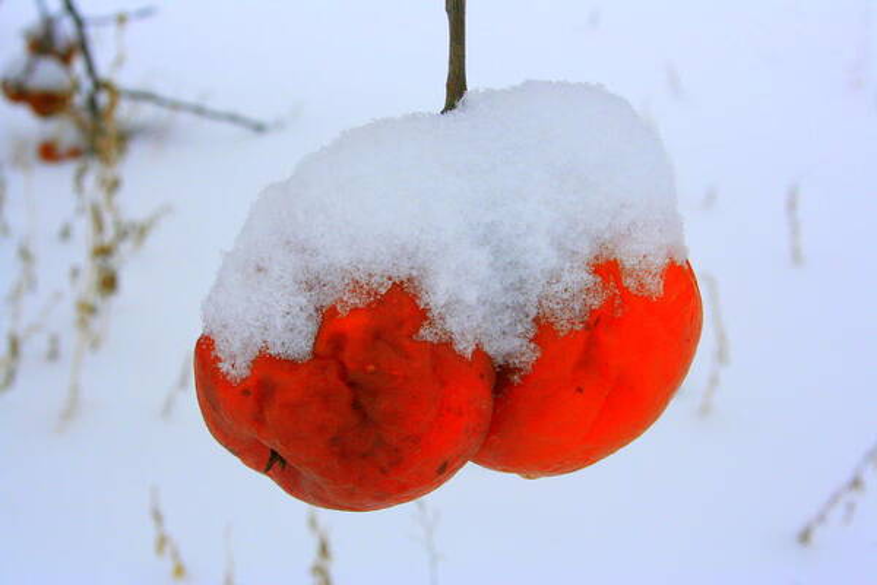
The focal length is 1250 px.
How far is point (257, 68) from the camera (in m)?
1.20
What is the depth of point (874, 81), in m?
1.02
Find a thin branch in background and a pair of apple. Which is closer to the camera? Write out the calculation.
Thin branch in background: at (193, 108), depth ≈ 94.7 cm
Pair of apple: at (449, 397), depth ≈ 28.4 cm
Compare the depths: 28.4 < 94.7
Closer: pair of apple
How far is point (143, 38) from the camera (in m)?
1.27
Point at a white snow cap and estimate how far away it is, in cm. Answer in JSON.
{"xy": [453, 223], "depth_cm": 28.9}
